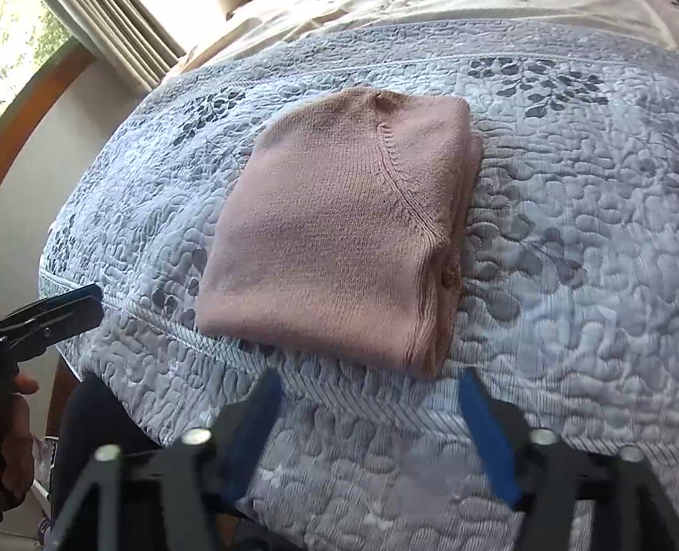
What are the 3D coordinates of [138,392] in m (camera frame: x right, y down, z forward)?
(-0.227, 0.124, 0.295)

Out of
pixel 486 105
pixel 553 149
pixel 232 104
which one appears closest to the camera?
pixel 553 149

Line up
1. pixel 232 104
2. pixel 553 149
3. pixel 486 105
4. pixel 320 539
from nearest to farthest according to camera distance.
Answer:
pixel 320 539 < pixel 553 149 < pixel 486 105 < pixel 232 104

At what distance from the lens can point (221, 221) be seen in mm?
292

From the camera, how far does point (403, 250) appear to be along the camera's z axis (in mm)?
211

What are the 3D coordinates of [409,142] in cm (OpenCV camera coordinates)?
(5.5, -11.0, 24.8)

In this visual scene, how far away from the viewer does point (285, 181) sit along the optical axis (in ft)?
0.894

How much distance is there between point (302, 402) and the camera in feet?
0.783

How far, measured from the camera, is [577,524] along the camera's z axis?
11.8 cm

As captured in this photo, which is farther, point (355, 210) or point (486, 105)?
point (486, 105)

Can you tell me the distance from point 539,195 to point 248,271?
9.75 inches

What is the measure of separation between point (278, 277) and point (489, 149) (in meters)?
0.223

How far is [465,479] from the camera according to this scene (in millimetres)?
168

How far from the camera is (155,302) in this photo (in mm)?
339

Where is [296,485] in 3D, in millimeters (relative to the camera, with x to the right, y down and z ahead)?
(-36, 157, 208)

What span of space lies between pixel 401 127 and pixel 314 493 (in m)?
0.307

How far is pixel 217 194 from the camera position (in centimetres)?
38.3

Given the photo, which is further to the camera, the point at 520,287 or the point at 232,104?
the point at 232,104

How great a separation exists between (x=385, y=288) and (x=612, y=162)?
0.248 m

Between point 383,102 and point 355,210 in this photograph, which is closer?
point 355,210

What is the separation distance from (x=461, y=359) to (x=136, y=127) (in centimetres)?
93.7

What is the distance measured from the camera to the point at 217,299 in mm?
266

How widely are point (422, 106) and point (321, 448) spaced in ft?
0.997
